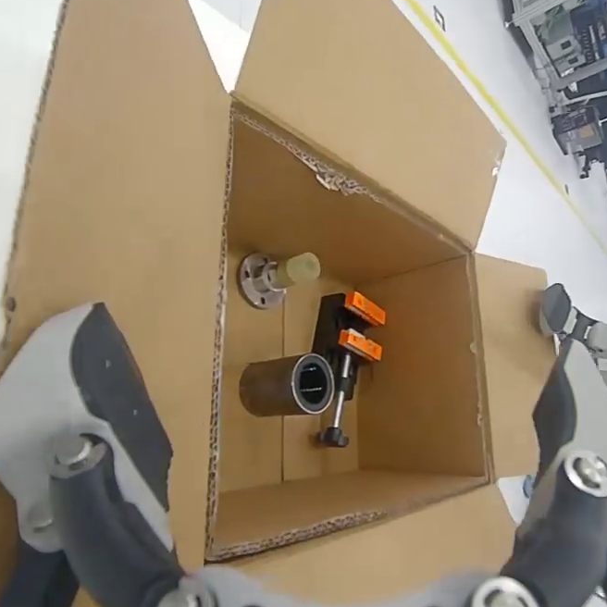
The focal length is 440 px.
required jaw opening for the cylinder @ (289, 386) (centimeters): 5
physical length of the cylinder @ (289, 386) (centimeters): 8
